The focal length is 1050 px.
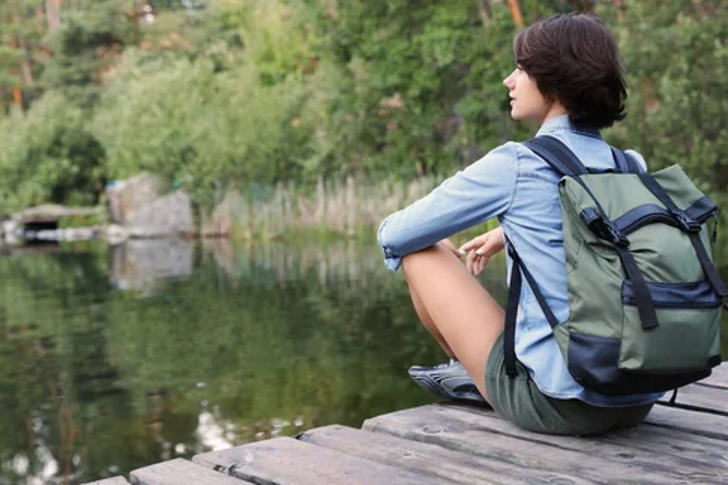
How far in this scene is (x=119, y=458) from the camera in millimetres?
4832

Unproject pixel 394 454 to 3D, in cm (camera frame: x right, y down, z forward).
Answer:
(7, 48, 238)

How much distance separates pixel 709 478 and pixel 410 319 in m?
6.39

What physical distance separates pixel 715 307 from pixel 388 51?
51.4ft

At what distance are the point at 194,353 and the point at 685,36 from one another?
9.49m

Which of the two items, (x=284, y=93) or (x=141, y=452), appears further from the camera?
(x=284, y=93)

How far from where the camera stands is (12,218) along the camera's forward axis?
78.1ft

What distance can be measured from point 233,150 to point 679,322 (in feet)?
60.5

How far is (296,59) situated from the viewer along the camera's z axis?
25507 millimetres

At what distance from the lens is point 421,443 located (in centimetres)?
248

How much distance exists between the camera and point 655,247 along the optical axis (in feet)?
6.91

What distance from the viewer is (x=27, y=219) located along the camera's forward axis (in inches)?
960

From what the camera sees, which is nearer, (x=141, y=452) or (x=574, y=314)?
(x=574, y=314)

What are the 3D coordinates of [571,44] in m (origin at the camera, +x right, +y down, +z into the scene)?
(0.46, -0.44, 2.29)

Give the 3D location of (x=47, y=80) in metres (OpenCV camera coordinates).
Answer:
(-10.52, -5.39, 35.05)

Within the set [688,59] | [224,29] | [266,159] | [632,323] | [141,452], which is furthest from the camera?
[224,29]

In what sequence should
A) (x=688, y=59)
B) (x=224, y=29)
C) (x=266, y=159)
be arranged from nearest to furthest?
(x=688, y=59)
(x=266, y=159)
(x=224, y=29)

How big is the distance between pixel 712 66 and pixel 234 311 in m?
8.54

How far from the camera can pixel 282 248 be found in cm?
1612

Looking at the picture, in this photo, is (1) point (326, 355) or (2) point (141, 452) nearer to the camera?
(2) point (141, 452)

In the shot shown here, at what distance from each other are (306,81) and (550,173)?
22.4 meters

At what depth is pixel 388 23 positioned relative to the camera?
58.1ft

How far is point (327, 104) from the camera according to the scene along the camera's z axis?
18.9 metres
